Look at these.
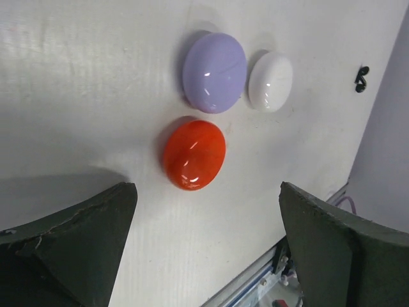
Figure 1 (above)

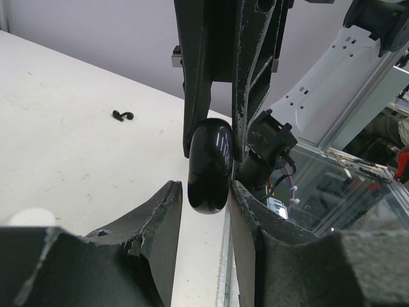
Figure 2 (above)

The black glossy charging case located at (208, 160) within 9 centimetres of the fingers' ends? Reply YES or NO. YES
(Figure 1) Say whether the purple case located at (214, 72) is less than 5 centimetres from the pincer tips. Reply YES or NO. NO
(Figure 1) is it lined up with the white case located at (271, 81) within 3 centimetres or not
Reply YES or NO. NO
